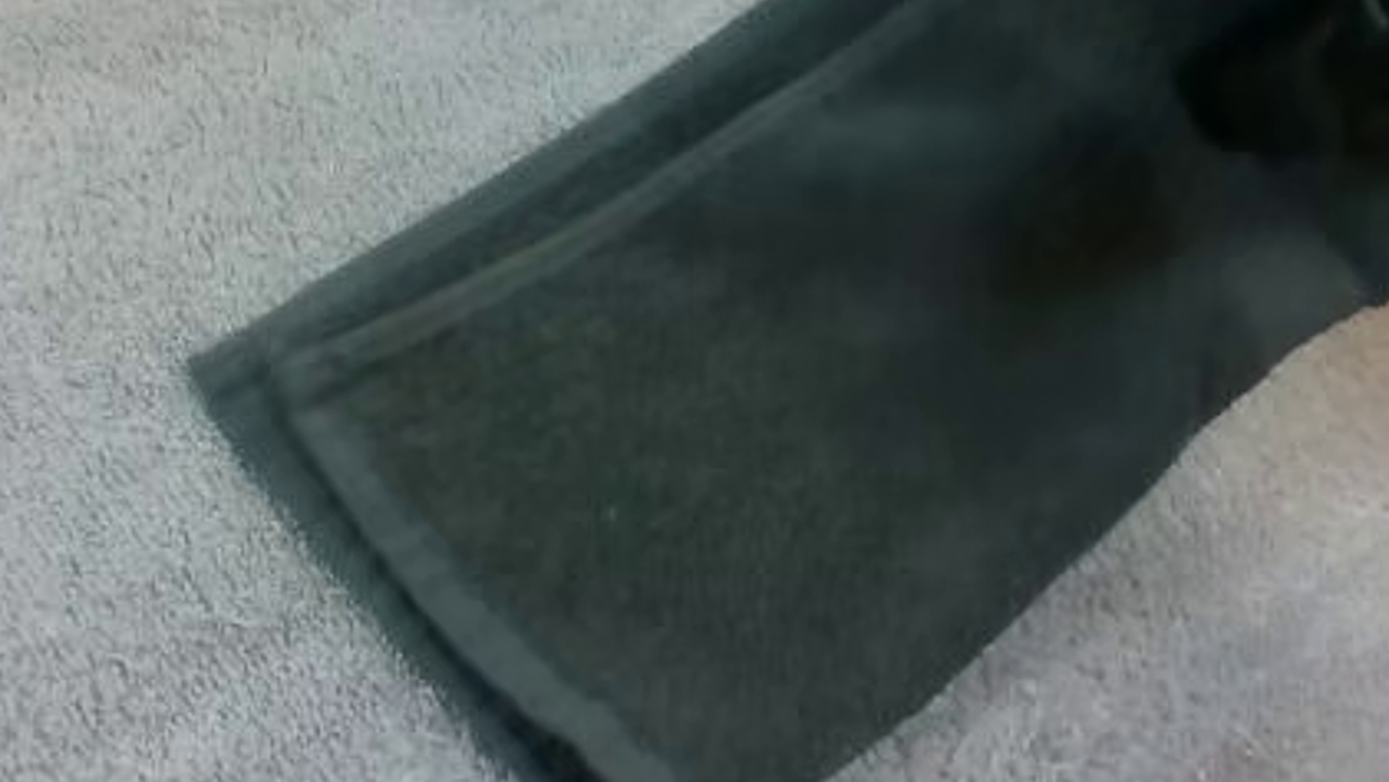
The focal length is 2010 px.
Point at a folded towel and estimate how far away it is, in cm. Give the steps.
Position in the image: (819, 420)
Opposite edges: (686, 56), (1062, 569)
Apparent size = sqrt((1062 - 686)**2 + (569 - 56)**2) = 636 px
Actual size ~ 14.8 cm
Depth = focal length * actual size / apparent size = 2010 * 14.8 / 636 = 46.8 cm
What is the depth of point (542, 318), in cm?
43.0
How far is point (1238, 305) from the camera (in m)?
0.482
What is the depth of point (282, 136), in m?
0.434
